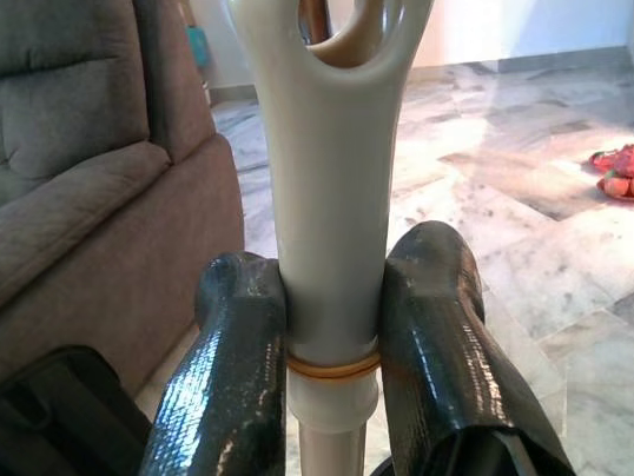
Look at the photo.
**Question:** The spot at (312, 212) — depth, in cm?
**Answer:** 7.9

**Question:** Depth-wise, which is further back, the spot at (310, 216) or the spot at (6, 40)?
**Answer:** spot at (6, 40)

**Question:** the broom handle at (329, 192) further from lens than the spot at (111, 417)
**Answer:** no

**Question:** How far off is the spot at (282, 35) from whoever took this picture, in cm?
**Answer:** 6.2

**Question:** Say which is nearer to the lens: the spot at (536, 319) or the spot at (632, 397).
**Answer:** spot at (632, 397)

